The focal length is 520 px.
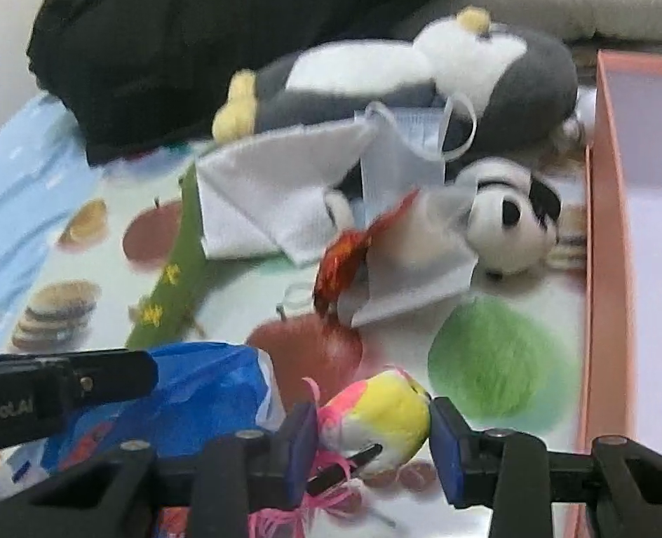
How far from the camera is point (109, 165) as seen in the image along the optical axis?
24.36 inches

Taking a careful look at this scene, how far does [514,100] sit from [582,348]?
212 mm

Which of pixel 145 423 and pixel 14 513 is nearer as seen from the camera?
pixel 14 513

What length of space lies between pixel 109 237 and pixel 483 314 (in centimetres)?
37.7

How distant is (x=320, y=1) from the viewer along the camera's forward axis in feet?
1.736

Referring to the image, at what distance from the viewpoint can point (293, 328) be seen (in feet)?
1.201

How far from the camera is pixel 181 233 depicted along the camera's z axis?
41.6 centimetres

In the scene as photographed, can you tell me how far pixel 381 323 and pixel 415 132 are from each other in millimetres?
136

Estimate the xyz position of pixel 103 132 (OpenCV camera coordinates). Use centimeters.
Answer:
(-30.1, -18.1, 62.6)

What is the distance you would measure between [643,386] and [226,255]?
31.3cm

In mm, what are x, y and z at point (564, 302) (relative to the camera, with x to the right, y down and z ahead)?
(158, 22, 330)

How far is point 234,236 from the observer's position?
40.7 cm

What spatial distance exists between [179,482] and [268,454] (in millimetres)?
19

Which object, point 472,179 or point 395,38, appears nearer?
point 472,179

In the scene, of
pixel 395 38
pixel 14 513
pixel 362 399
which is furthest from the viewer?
pixel 395 38

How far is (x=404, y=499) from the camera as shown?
0.848ft

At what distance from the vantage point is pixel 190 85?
1.872 feet

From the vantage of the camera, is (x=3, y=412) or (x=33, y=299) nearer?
(x=3, y=412)

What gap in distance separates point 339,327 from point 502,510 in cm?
29.1

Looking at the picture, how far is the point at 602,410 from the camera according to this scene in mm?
197

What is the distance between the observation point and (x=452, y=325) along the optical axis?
33.9 cm

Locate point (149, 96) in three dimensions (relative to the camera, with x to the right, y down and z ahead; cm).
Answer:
(-22.2, -20.9, 58.1)

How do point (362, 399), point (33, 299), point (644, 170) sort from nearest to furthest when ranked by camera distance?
1. point (362, 399)
2. point (644, 170)
3. point (33, 299)
